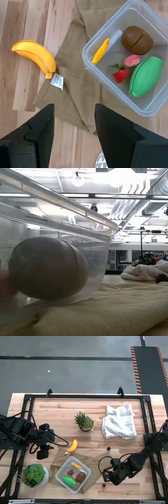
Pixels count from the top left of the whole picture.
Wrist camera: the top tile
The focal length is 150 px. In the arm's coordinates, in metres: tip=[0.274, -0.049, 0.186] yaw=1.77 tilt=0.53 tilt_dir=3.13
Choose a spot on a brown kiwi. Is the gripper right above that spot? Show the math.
Brown kiwi: pixel (136, 39)
Going straight down, the gripper lands at: (57, 111)
Offset right in the picture ≈ 0.155 m
Offset up in the picture ≈ 0.140 m
Picture right, in the arm's axes = (cos(yaw), sin(yaw)) = (cos(1.77), sin(1.77)) = (-0.198, 0.980)
Picture up, in the arm's axes = (-sin(yaw), cos(yaw)) = (-0.980, -0.198)
Move = offset right * picture right + offset up * picture up = 0.155 * (-0.198, 0.980) + 0.140 * (-0.980, -0.198) = (-0.168, 0.124) m
Target = tip + move = (0.274, -0.049) + (-0.168, 0.124) = (0.106, 0.075) m
Distance to move = sqrt((-0.168)^2 + 0.124^2) = 0.209 m
Lined up (within 0.02 m)? 0.209 >= 0.02, so no
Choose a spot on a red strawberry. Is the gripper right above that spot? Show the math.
Red strawberry: pixel (120, 74)
Going straight down, the gripper lands at: (57, 111)
Offset right in the picture ≈ 0.127 m
Offset up in the picture ≈ 0.072 m
Picture right, in the arm's axes = (cos(yaw), sin(yaw)) = (cos(1.77), sin(1.77)) = (-0.198, 0.980)
Picture up, in the arm's axes = (-sin(yaw), cos(yaw)) = (-0.980, -0.198)
Move = offset right * picture right + offset up * picture up = 0.127 * (-0.198, 0.980) + 0.072 * (-0.980, -0.198) = (-0.096, 0.110) m
Target = tip + move = (0.274, -0.049) + (-0.096, 0.110) = (0.178, 0.061) m
Distance to move = sqrt((-0.096)^2 + 0.110^2) = 0.146 m
Lined up (within 0.02 m)? 0.146 >= 0.02, so no
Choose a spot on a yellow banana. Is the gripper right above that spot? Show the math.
Yellow banana: pixel (37, 55)
Going straight down, the gripper lands at: (57, 111)
Offset right in the picture ≈ -0.040 m
Offset up in the picture ≈ 0.105 m
Picture right, in the arm's axes = (cos(yaw), sin(yaw)) = (cos(1.77), sin(1.77)) = (-0.198, 0.980)
Picture up, in the arm's axes = (-sin(yaw), cos(yaw)) = (-0.980, -0.198)
Move = offset right * picture right + offset up * picture up = -0.040 * (-0.198, 0.980) + 0.105 * (-0.980, -0.198) = (-0.095, -0.060) m
Target = tip + move = (0.274, -0.049) + (-0.095, -0.060) = (0.179, -0.109) m
Distance to move = sqrt((-0.095)^2 + (-0.060)^2) = 0.112 m
Lined up (within 0.02 m)? 0.112 >= 0.02, so no
